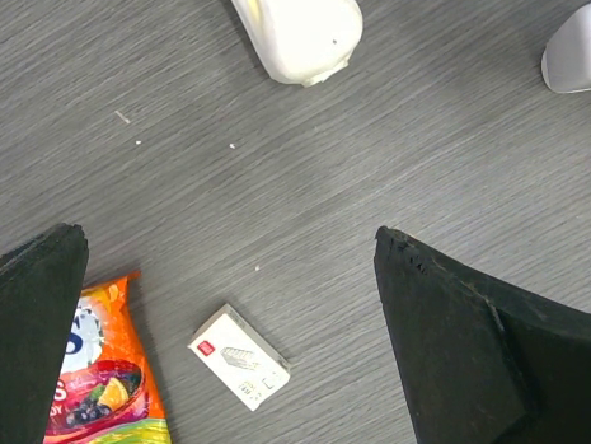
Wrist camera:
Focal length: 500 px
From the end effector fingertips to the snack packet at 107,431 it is 19.5 centimetres.
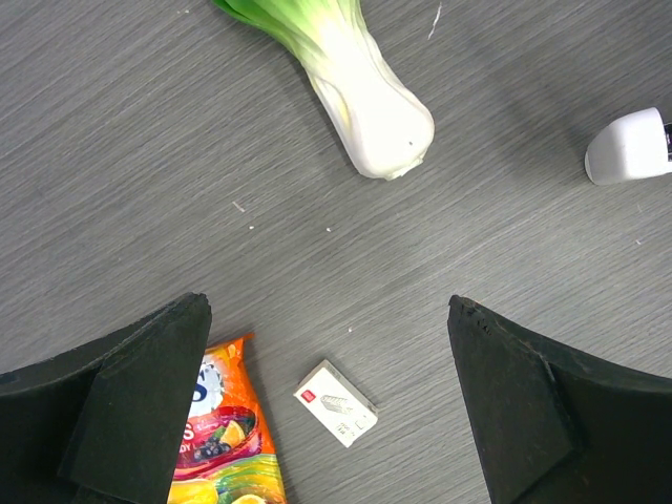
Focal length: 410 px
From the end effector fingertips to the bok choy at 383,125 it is 12.6 centimetres.
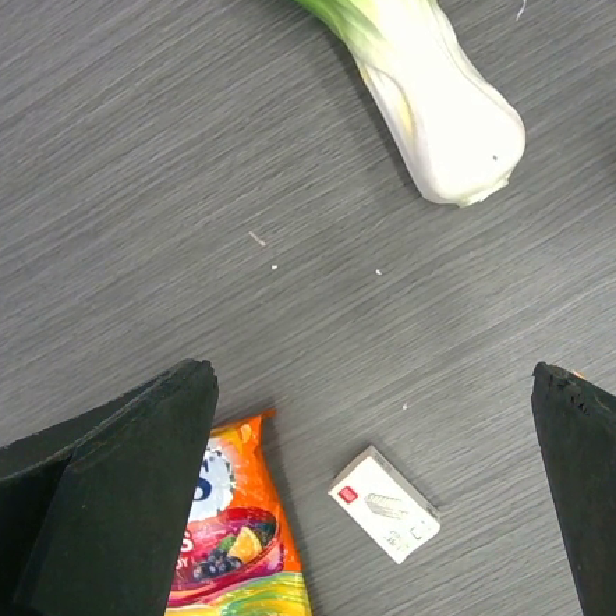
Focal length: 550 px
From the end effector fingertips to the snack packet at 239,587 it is 19.2 centimetres.
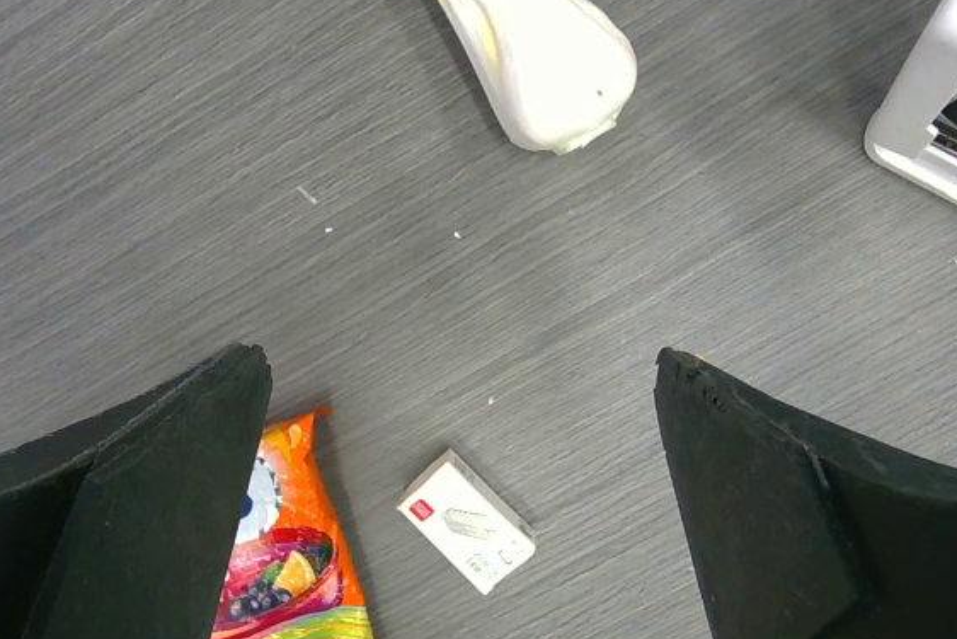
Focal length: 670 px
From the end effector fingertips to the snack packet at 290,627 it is 19.3 centimetres.
